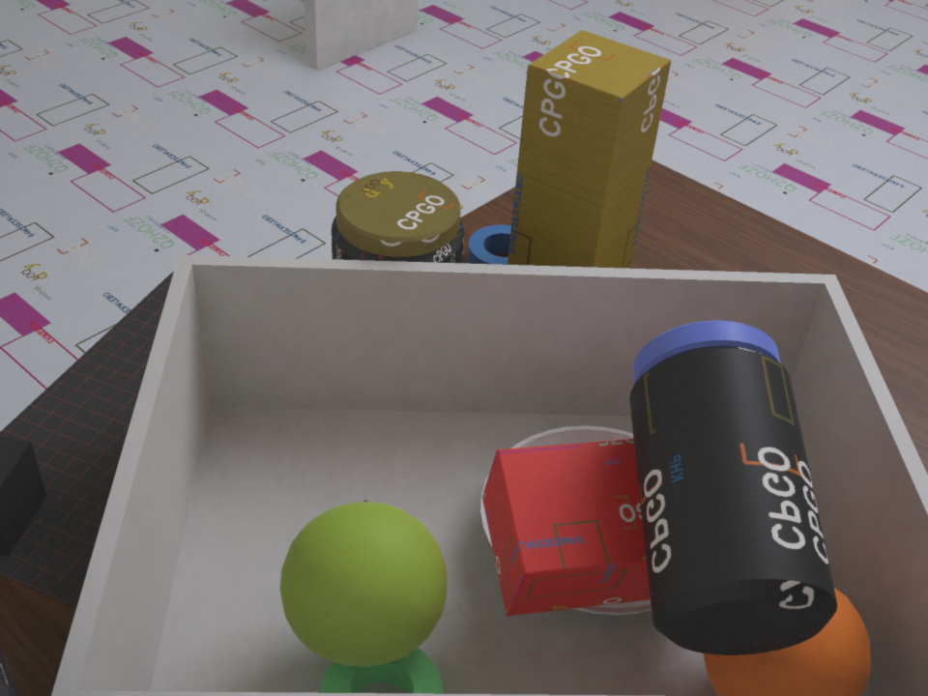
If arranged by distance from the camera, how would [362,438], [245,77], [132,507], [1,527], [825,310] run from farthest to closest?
[245,77], [362,438], [825,310], [1,527], [132,507]

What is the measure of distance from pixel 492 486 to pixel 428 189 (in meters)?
0.217

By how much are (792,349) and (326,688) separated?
1.186ft

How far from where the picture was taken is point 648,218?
0.925m

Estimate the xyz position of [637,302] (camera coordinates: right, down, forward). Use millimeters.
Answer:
(107, -28, 673)

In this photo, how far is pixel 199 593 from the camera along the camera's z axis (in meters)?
0.611

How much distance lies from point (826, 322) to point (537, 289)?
0.577ft

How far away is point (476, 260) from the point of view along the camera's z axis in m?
0.841

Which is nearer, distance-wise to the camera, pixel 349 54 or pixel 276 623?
pixel 276 623

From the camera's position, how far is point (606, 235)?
747 millimetres

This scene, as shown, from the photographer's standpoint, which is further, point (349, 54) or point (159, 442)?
point (349, 54)

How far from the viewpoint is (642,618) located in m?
0.615

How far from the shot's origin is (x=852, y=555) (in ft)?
2.021

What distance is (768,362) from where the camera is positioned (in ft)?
1.688

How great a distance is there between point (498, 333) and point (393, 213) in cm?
9.9

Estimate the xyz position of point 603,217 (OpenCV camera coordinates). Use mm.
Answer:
(93, -87, 728)

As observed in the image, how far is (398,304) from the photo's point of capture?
669mm

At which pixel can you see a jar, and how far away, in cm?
(726,494), 46.9 cm
